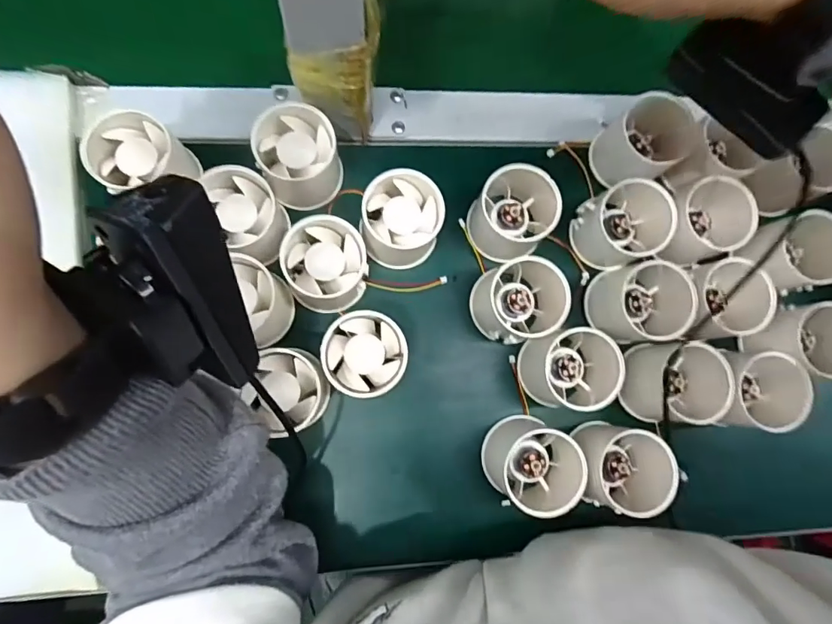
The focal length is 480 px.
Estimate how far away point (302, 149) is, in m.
0.30
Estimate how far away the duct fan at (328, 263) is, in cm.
31.7
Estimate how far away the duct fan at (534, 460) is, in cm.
31.6
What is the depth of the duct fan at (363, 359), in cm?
31.4
